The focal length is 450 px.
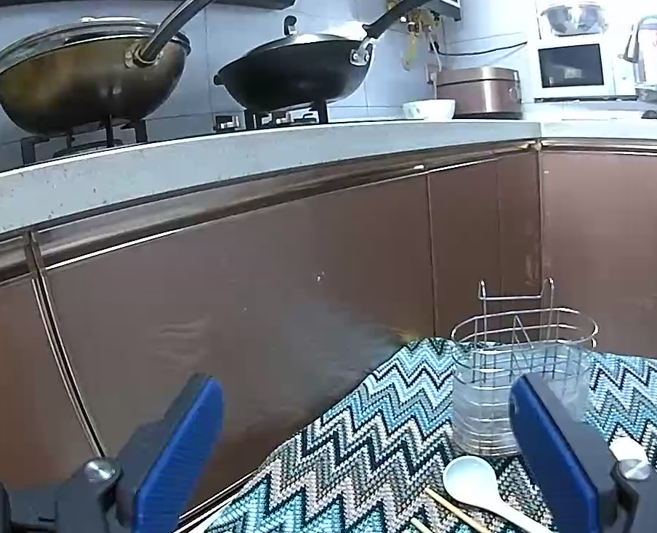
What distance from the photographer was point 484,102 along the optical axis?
1421mm

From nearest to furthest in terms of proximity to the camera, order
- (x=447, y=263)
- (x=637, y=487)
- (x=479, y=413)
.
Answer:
(x=637, y=487), (x=479, y=413), (x=447, y=263)

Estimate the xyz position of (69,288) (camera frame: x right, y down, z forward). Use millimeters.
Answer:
(-214, 19, 323)

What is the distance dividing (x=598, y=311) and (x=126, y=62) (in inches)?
49.10

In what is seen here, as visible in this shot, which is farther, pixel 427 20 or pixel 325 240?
pixel 427 20

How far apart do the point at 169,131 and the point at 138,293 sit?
698 millimetres

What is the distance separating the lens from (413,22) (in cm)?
147.0

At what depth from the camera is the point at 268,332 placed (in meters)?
0.48

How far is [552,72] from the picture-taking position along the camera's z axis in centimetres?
143.3

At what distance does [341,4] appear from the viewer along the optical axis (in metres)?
1.28

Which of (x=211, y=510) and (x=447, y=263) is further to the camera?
(x=447, y=263)

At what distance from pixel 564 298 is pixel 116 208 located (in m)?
1.19

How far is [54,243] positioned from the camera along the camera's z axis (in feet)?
1.01

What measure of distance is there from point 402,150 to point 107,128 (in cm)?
42.0

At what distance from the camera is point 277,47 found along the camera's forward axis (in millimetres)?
724

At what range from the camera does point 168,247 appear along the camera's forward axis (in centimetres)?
38.8

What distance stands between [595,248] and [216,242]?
40.82 inches

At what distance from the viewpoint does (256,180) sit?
0.45 metres

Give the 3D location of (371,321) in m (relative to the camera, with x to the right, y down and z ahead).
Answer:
(0.060, 0.077, 0.619)

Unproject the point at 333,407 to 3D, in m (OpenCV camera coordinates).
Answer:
(0.005, 0.189, 0.578)

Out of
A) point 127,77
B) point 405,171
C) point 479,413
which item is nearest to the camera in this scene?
point 479,413

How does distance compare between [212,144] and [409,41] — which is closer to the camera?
[212,144]

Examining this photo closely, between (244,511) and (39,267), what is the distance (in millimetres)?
285
